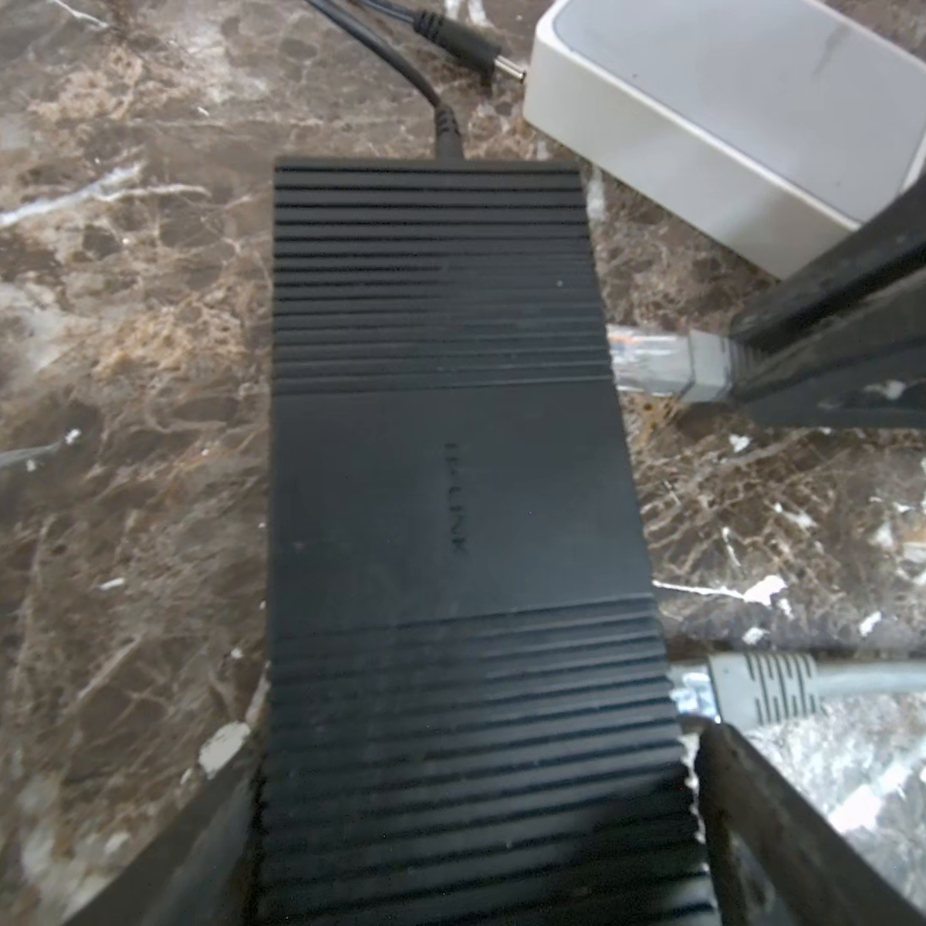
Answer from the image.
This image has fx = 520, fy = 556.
Operator: With pixel x increasing to the right, is the plug's x-coordinate minus the image centre's x positive or negative?
Robot: Positive
Operator: If the image's left-right axis were reversed, which side of the plug would the black ribbed switch be on: right or left?
Robot: Right
